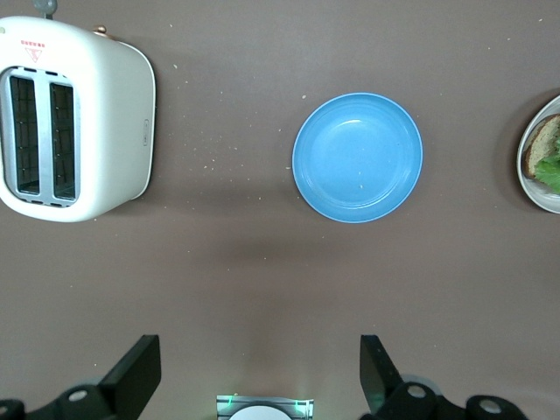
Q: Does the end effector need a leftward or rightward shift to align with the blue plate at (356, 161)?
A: Pretty sure it's right.
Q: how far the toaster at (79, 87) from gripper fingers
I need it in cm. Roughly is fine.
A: roughly 34 centimetres
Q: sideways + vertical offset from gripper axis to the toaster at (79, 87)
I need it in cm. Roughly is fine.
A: The in-plane displacement from the gripper axis to the toaster at (79, 87) amounts to 21 centimetres to the left and 18 centimetres up.
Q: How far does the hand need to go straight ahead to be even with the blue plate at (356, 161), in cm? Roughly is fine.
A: That'd be 38 centimetres.
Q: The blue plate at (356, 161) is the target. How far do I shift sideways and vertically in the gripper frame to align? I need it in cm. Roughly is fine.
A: Move 13 centimetres to the right and 11 centimetres up.
